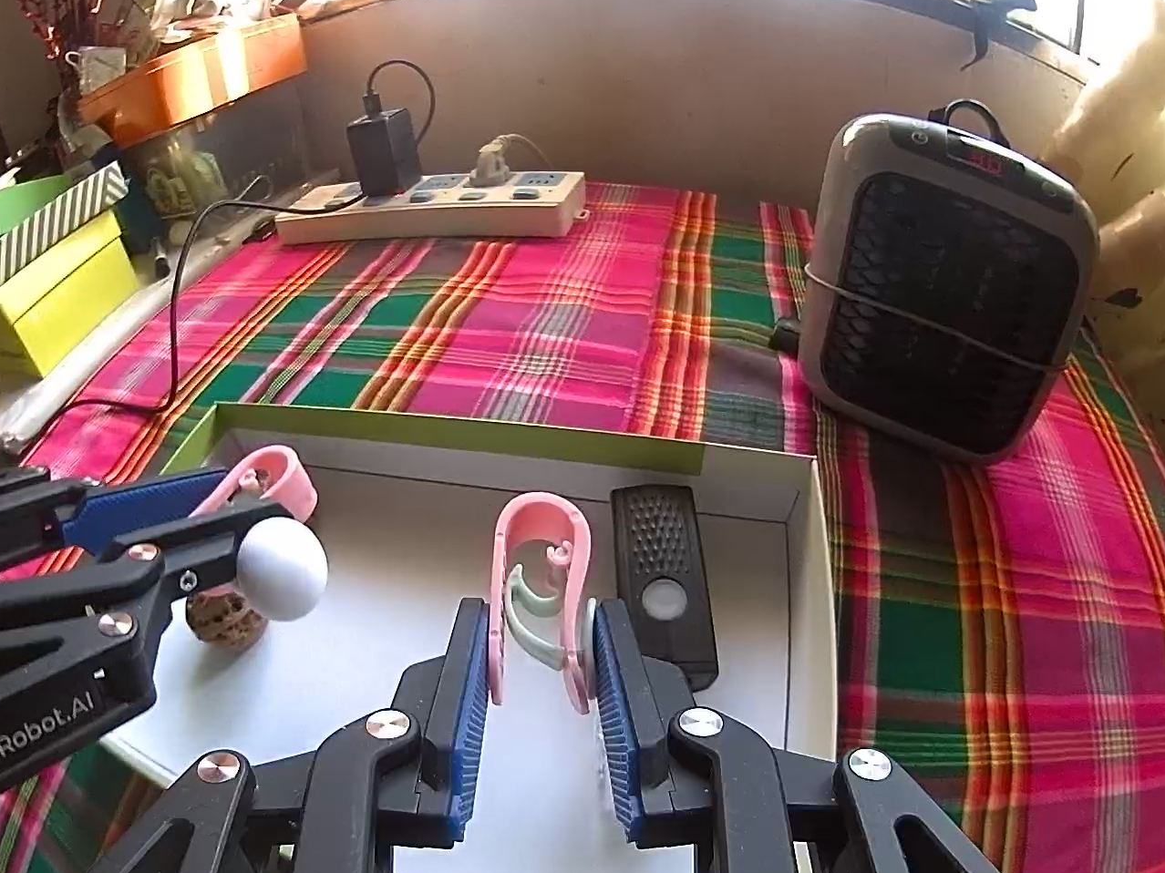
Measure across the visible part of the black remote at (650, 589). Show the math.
Physical size ≈ 2.5 cm
Opposite edges: (619, 594), (705, 582)
Size in the image = √((705 - 619)² + (594 - 582)²) = 87 px
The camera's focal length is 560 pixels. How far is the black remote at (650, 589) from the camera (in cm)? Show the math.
Depth = focal length × physical size / size in the image = 560 × 2.5 / 87 = 16.1 cm
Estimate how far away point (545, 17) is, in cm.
38.9
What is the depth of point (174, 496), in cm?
13.9
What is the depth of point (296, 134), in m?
0.524
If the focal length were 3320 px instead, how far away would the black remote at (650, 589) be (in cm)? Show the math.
Depth = focal length × physical size / size in the image = 3320 × 2.5 / 87 = 95.4 cm
